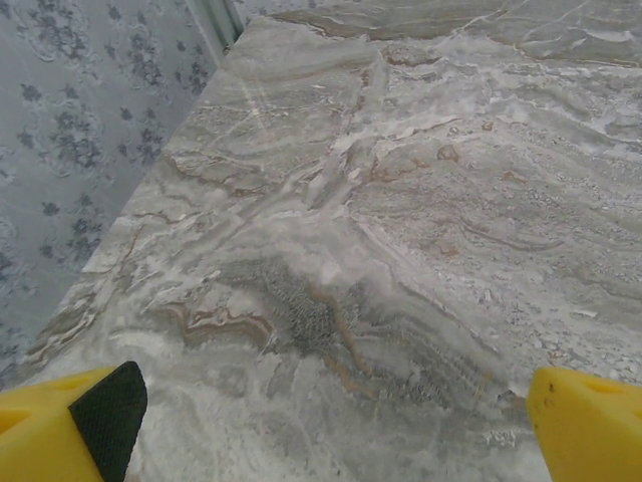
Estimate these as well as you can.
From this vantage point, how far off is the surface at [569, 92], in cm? I'd say 25.6 centimetres.
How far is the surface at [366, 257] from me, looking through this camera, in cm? Estimated at 22.2 centimetres.
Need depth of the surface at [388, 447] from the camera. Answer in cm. That's 16.5 centimetres.
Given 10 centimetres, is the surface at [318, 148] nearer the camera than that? No
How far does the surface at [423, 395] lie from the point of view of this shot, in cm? The surface at [423, 395] sits about 17.3 centimetres away.
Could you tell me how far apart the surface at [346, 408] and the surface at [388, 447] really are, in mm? They're about 24 millimetres apart.
